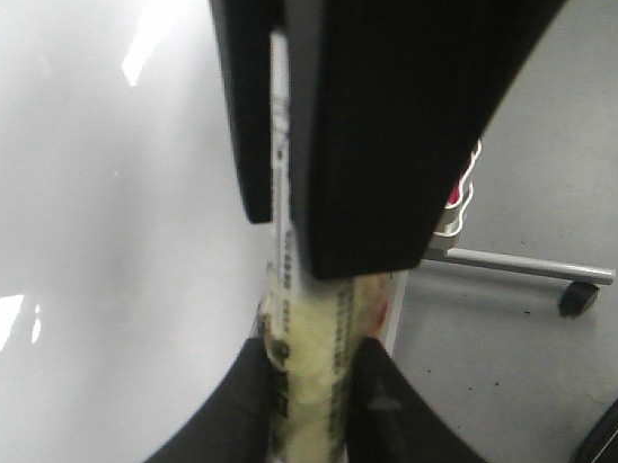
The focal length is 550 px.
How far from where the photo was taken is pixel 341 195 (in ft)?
0.27

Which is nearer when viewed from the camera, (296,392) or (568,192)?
(296,392)

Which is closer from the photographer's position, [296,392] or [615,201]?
[296,392]

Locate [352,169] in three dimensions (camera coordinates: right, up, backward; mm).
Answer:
(6, 9, -80)

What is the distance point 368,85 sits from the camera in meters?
0.07

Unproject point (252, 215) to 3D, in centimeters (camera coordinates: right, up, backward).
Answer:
(-1.2, 0.3, -12.1)

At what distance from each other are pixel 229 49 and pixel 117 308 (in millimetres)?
137

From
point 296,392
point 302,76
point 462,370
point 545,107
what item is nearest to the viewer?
point 302,76

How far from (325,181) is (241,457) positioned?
38mm

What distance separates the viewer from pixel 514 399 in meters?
0.96

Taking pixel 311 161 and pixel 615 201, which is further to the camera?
pixel 615 201

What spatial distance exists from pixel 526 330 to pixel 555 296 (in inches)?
3.34

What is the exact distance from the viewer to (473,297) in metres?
1.06

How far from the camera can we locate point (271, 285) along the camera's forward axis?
0.09 metres

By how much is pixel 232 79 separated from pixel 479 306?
101.0 cm

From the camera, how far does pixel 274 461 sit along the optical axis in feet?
0.34

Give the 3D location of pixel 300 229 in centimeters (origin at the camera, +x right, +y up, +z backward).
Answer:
(-0.1, 0.0, -8.3)

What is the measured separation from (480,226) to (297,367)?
1.07 m

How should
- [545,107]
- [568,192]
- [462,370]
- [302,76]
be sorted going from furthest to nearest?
[545,107] > [568,192] > [462,370] > [302,76]

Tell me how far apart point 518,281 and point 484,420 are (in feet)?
0.86

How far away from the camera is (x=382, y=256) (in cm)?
9.2

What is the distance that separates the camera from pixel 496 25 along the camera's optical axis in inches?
3.03

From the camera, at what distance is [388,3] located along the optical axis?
0.07 m
